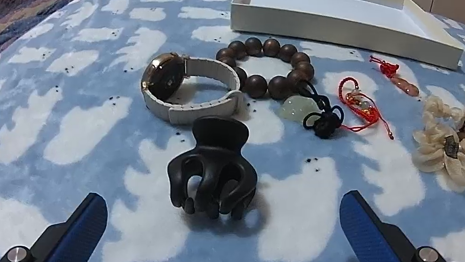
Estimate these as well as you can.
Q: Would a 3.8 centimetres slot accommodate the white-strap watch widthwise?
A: No
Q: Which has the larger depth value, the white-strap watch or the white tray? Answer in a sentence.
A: Seen from the camera, of the white-strap watch and the white tray the further one is the white tray.
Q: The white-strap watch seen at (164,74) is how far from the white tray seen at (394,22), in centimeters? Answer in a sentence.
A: The estimated distance from the white-strap watch seen at (164,74) to the white tray seen at (394,22) is 41.4 centimetres.
